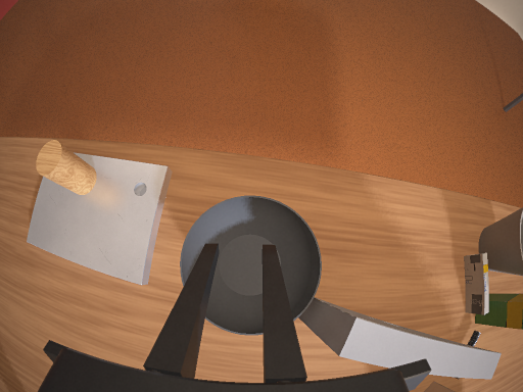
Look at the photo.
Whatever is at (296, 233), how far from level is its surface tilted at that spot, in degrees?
roughly 67°
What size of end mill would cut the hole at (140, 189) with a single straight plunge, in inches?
roughly 0.6 in
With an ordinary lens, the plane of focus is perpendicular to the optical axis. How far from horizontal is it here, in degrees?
roughly 16°
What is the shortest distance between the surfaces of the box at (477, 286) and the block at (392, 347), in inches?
roughly 3.1 in
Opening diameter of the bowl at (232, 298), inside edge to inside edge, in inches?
roughly 4.1 in
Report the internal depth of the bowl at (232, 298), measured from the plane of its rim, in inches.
roughly 1.9 in
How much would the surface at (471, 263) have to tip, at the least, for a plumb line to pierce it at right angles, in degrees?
roughly 90°
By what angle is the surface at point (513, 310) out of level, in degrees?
roughly 90°
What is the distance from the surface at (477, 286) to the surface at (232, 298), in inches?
roughly 11.4 in
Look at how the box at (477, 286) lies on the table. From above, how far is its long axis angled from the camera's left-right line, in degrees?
roughly 88°
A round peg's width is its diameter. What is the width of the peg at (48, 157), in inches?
roughly 1.3 in
